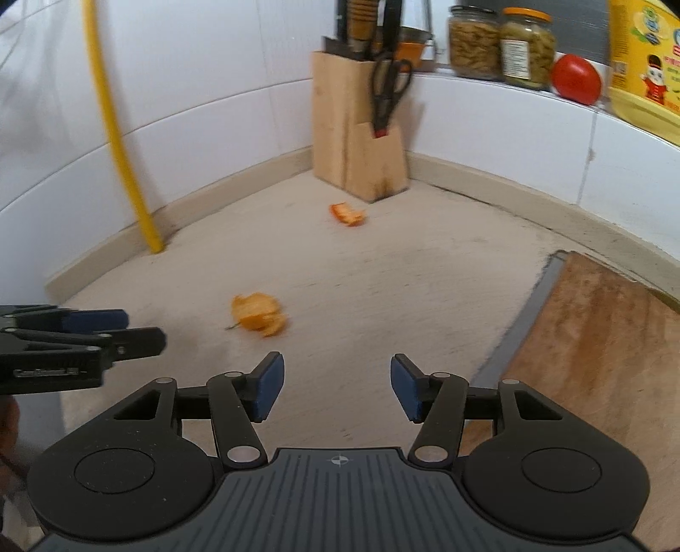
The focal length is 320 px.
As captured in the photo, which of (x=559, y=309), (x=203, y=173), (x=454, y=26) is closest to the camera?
(x=559, y=309)

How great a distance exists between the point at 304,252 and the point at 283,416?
0.191 metres

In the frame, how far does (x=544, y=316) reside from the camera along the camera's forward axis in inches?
8.18

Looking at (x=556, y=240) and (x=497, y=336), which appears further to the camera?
(x=556, y=240)

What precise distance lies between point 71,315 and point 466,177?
464 mm

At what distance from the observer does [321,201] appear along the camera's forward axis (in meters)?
0.437

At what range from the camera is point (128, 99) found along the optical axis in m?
0.297

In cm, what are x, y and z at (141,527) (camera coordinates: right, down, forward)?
(-3.1, 3.8, 3.2)

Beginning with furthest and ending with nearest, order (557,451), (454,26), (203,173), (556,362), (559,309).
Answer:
(203,173)
(454,26)
(559,309)
(556,362)
(557,451)

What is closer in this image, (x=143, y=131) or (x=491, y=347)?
(x=491, y=347)

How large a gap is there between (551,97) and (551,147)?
62mm

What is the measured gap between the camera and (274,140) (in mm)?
486

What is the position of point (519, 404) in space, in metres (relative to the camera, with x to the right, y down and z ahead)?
(0.052, 0.033, 0.076)

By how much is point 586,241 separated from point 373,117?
309 millimetres

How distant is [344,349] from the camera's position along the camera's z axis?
241 mm

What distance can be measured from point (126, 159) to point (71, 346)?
338mm

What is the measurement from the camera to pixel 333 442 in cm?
18.5

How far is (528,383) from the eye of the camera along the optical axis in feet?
0.562

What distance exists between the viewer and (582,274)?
0.770 feet

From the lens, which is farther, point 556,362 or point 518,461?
point 556,362

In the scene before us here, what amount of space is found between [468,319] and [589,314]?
0.358 feet

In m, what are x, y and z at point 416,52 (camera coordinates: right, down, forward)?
(0.125, -0.377, 0.396)

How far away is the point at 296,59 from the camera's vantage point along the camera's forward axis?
43.0 centimetres
